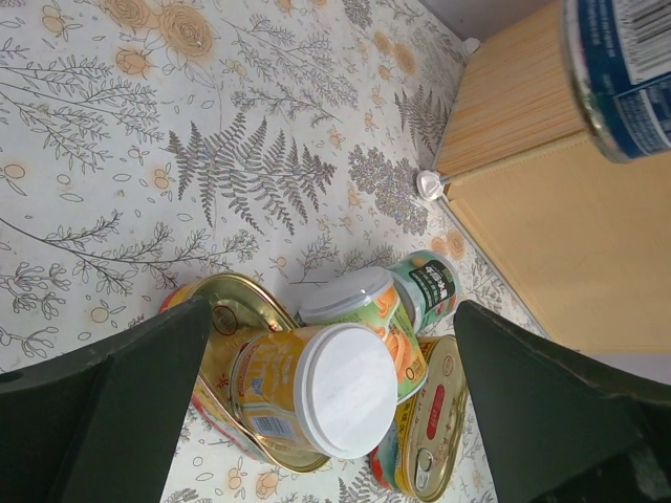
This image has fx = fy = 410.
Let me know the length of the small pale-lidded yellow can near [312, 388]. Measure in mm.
93 millimetres

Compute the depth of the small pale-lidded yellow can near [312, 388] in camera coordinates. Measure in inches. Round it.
7 inches

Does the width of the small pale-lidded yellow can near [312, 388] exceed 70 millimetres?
no

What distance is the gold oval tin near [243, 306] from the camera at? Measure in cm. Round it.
25 centimetres

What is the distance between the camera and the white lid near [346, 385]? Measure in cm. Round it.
20 centimetres

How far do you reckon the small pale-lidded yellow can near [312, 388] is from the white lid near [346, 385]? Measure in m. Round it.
0.02 metres

